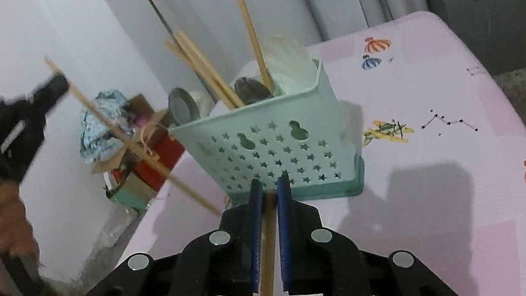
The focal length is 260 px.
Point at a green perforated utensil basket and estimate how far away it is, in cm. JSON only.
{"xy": [304, 135], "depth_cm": 23.6}
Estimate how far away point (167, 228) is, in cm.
37.0
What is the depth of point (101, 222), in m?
1.341
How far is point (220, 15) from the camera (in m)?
1.178
